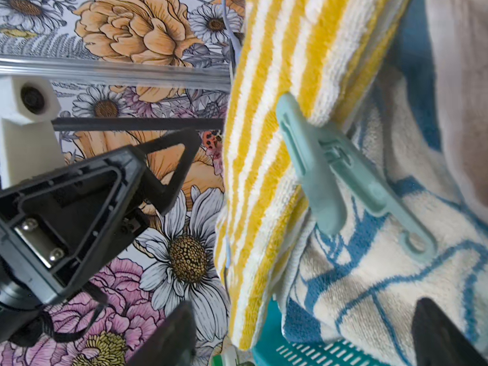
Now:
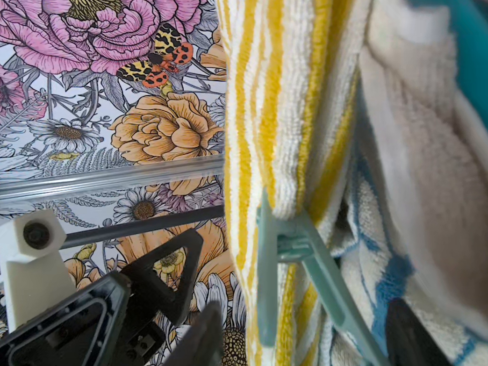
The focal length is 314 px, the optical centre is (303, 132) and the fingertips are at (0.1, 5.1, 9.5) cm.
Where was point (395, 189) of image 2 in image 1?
[442, 104]
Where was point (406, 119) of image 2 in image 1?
[469, 39]
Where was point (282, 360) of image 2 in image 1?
[270, 255]
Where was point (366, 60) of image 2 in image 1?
out of view
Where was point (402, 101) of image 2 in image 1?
[467, 21]
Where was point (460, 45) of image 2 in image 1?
out of view
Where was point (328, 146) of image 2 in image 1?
[365, 62]
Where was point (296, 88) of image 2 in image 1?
out of view
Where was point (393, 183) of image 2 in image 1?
[442, 97]
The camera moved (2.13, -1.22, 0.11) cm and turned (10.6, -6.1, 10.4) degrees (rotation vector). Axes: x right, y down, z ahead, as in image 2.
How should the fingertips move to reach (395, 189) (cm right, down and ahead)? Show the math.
In image 1: (442, 104)
Lens distortion: small
With the camera's turn undone = (442, 104) rotated by (-10.6, 6.1, -10.4) degrees = (480, 133)
Disparity in x = 480 - 395 = 85 px
Pixels from centre = 480 - 303 = 177 px
Depth = (focal length * move right - pixels from centre * move ahead) / disparity = (314 * 2.13 - 177 * 0.11) / 85 = (668.82 - 19.47) / 85 = 649.35 / 85 = 7.6 cm
Right of the camera = (x - centre x) * depth / focal length = (395 - 303) * 7.6 / 314 = 2.2 cm
Down from the camera = (y - centre y) * depth / focal length = (189 - 132) * 7.6 / 314 = 1.4 cm
From the fingertips = (right, down, depth) - fingertips = (2.2, 1.4, 7.6) - (0.1, 5.1, 9.5) = (2.1, -3.7, -1.9) cm
Between the fingers? no
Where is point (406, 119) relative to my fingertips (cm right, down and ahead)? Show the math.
In image 1: (469, 39)
Lens distortion: small
With the camera's turn undone = (469, 39) rotated by (-10.6, 6.1, -10.4) degrees = (490, 64)
Disparity in x = 490 - 406 = 84 px
Pixels from centre = 490 - 303 = 187 px
Depth = (focal length * move right - pixels from centre * move ahead) / disparity = (314 * 2.13 - 187 * 0.11) / 84 = (668.82 - 20.57) / 84 = 648.25 / 84 = 7.7 cm
Right of the camera = (x - centre x) * depth / focal length = (406 - 303) * 7.7 / 314 = 2.5 cm
Down from the camera = (y - centre y) * depth / focal length = (119 - 132) * 7.7 / 314 = -0.3 cm
From the fingertips = (right, down, depth) - fingertips = (2.5, -0.3, 7.7) - (0.1, 5.1, 9.5) = (2.4, -5.4, -1.8) cm
Between the fingers? no
